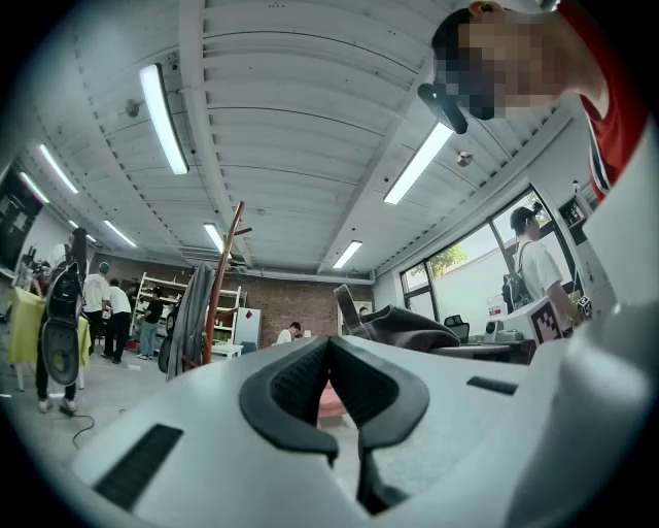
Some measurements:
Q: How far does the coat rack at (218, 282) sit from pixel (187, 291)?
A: 14 centimeters.
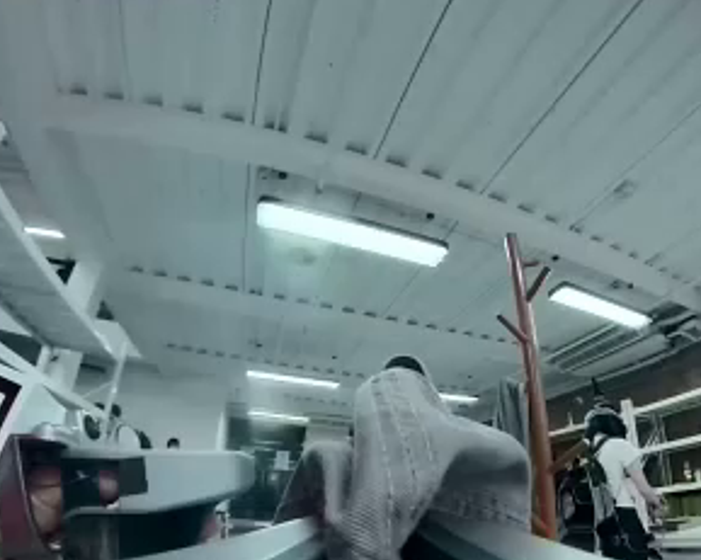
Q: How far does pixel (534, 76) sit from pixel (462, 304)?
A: 233 centimeters.
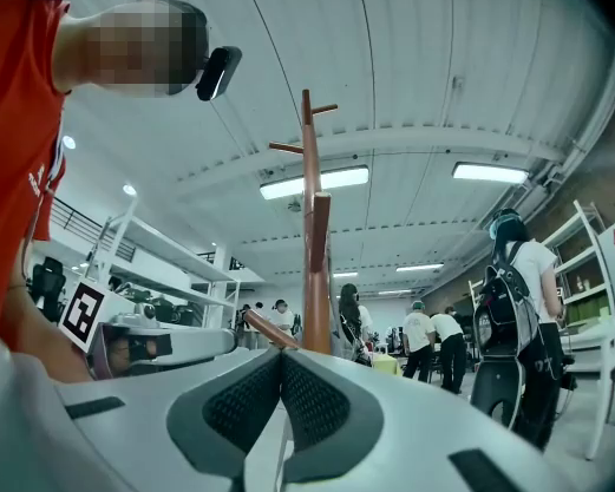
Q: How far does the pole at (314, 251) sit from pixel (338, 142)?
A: 185 centimeters.
